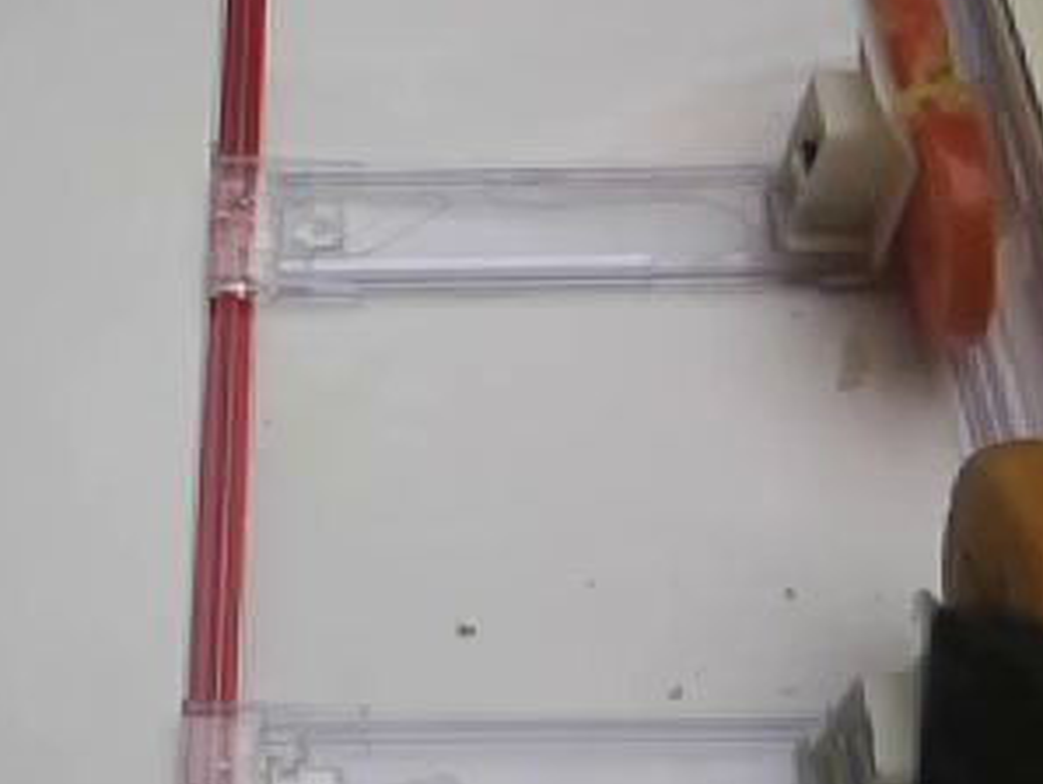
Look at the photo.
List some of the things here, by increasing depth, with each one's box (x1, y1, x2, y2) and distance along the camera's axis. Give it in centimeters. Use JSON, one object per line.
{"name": "red tomato slice", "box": [900, 108, 998, 350], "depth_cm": 33.4}
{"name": "white plastic block", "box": [777, 66, 917, 270], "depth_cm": 36.7}
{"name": "clear plastic rail", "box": [210, 161, 872, 298], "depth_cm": 40.6}

